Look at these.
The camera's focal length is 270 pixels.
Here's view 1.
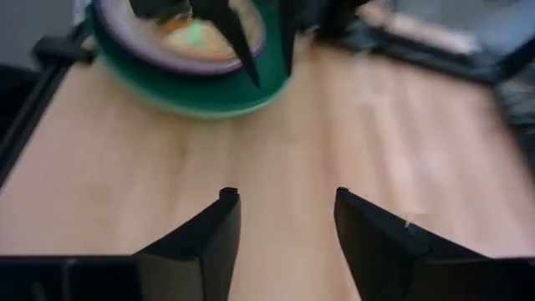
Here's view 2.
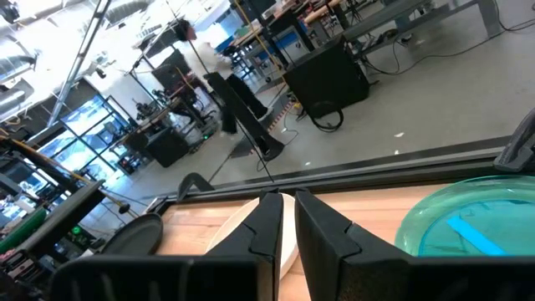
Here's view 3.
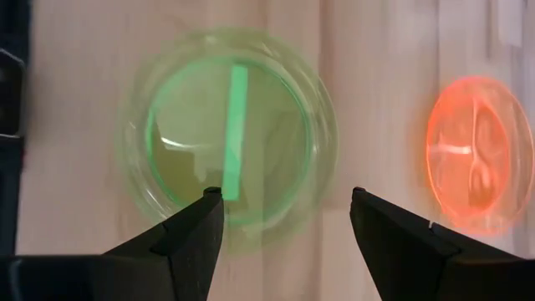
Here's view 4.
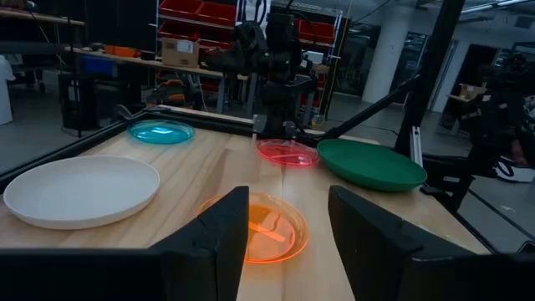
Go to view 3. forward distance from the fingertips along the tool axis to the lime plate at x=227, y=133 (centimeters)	9.5
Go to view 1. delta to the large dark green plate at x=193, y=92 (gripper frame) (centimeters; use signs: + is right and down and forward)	[-9.1, -1.1, 21.0]
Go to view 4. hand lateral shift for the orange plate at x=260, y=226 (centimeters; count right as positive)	-2.4
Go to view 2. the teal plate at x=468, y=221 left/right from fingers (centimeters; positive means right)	17.8
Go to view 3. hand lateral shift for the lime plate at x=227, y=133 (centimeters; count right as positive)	-3.8
